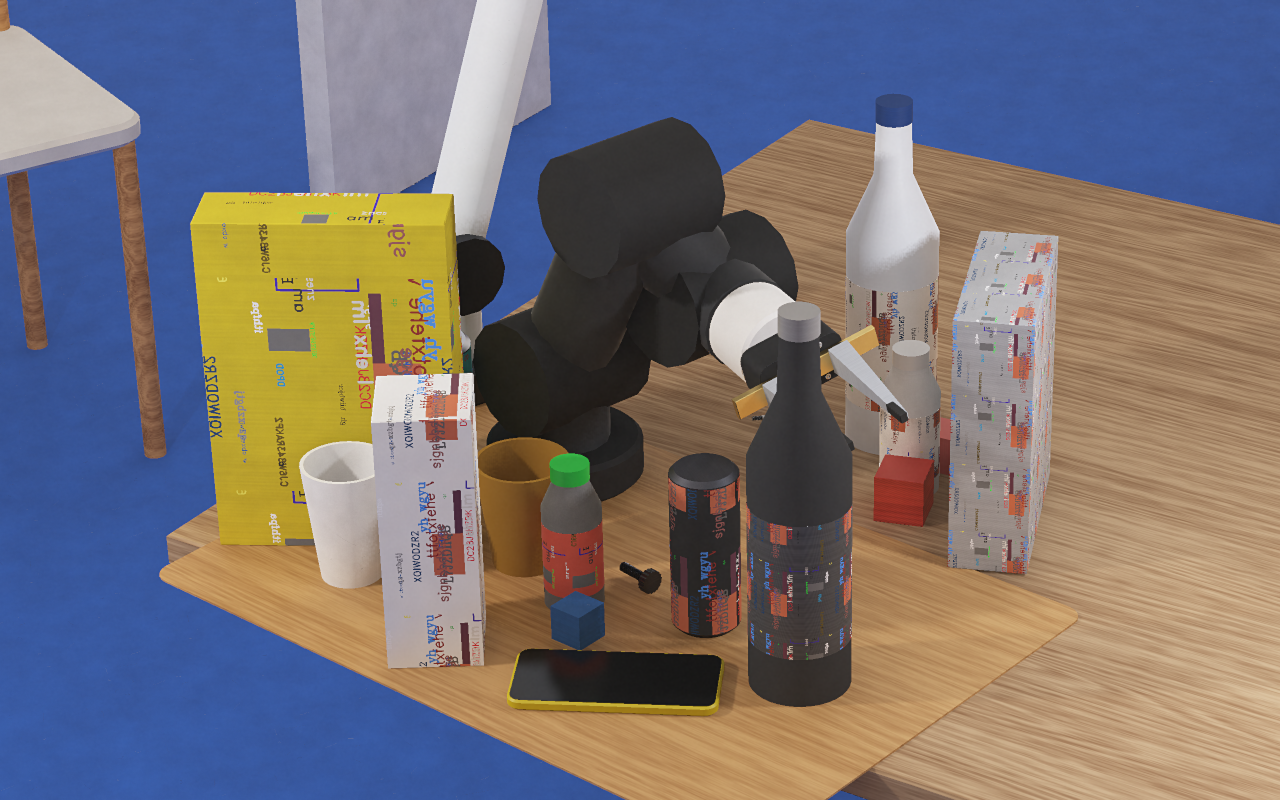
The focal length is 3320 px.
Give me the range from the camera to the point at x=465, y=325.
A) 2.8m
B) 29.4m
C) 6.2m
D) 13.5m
A
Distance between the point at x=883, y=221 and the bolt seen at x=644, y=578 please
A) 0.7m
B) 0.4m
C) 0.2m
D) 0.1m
B
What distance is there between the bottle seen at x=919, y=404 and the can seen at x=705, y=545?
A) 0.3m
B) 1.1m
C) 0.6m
A
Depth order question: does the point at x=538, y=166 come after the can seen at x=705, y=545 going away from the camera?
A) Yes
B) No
A
